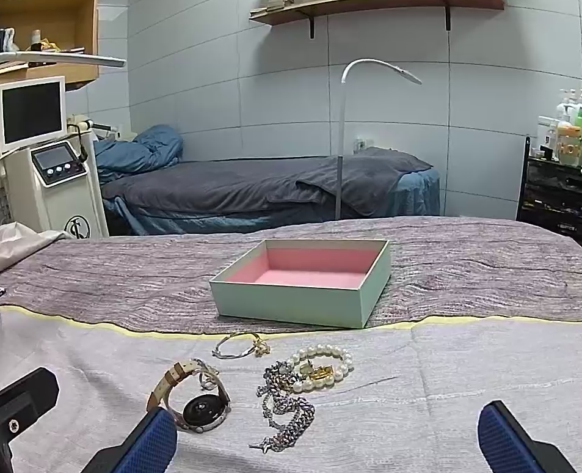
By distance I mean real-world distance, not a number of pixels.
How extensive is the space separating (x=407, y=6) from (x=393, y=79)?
1.220 feet

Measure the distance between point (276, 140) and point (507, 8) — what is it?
136.8cm

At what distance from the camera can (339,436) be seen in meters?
0.245

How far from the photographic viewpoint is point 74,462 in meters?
0.245

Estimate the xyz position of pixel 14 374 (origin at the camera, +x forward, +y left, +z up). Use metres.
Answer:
(0.355, 0.358, -0.153)

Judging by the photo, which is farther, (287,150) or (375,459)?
(287,150)

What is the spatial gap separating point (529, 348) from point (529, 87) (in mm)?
1428

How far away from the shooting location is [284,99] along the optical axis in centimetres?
193.0

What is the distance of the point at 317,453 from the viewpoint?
23.4cm

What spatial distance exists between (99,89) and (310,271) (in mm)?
2667

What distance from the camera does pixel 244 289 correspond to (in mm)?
441

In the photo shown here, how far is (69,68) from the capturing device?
4.538 ft

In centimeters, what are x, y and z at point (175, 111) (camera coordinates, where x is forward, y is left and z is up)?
(240.8, 79.8, 87.7)

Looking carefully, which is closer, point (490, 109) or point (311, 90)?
point (490, 109)

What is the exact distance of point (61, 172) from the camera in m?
1.236

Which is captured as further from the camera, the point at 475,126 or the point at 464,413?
the point at 475,126

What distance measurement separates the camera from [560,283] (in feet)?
1.441

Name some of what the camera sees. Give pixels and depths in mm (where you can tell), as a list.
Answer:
- thin silver bangle (239, 344)
- silver chain (283, 415)
- pearl bracelet (322, 364)
- tan strap (165, 386): 267 mm
